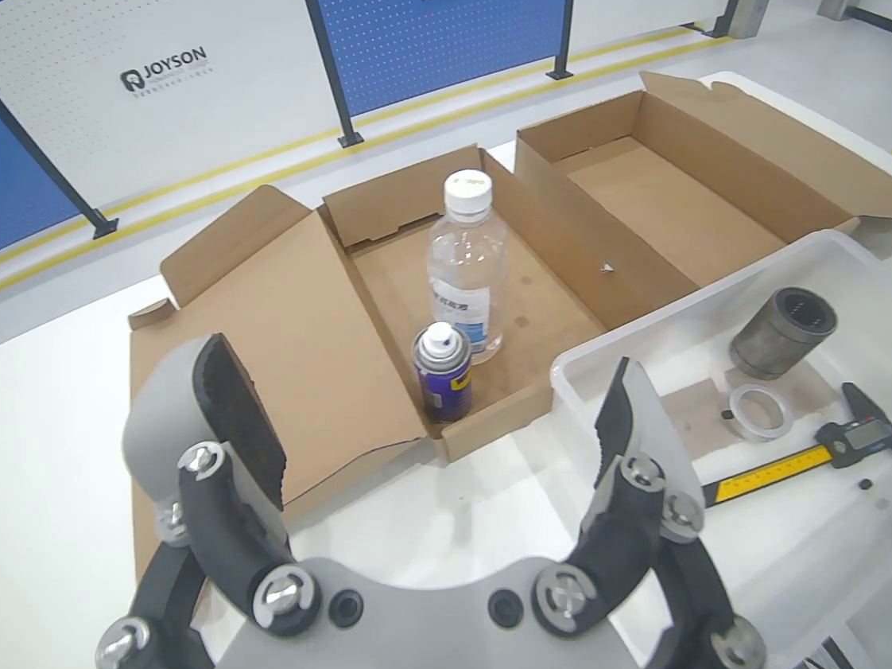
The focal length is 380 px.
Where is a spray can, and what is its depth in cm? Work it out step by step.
Pixel: (442, 350)
Opposite edges: (416, 371), (470, 371)
Span in the image = 470 − 416 = 54 px
Real span ≈ 3.9 cm
Distance = focal length × real span ÷ span in the image = 380 × 3.9 ÷ 54 = 27.4 cm
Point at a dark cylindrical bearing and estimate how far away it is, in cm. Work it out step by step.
Pixel: (795, 321)
Opposite edges: (744, 371), (819, 297)
Span in the image = √((819 − 744)² + (371 − 297)²) = 105 px
Real span ≈ 8.3 cm
Distance = focal length × real span ÷ span in the image = 380 × 8.3 ÷ 105 = 30.0 cm
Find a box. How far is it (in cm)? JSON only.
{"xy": [322, 301], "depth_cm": 36.8}
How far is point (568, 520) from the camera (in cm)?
29.3
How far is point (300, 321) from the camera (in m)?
0.367
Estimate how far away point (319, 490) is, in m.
0.243
